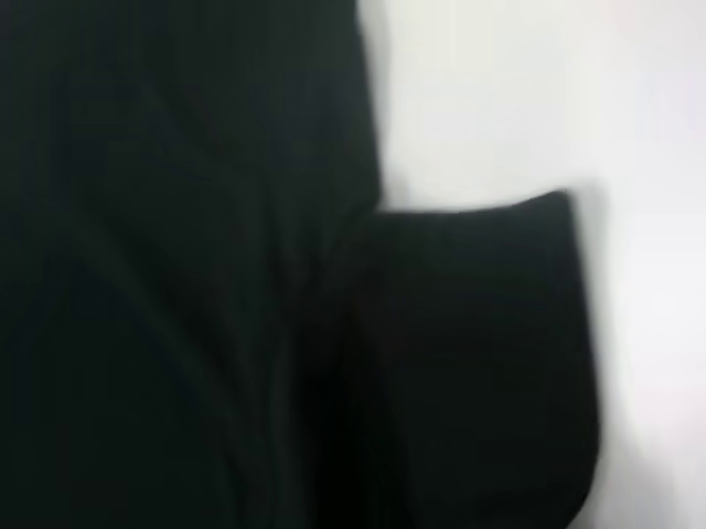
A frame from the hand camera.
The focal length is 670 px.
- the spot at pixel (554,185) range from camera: 0.236 m
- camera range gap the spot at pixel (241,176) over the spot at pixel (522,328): 0.100 m
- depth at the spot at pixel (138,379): 0.317 m
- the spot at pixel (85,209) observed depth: 0.385 m
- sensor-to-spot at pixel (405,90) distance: 0.287 m
